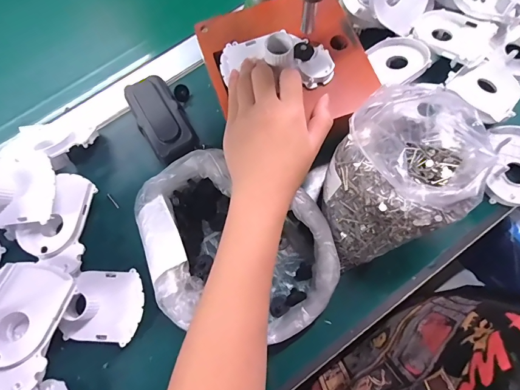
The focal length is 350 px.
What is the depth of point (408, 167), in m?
0.25
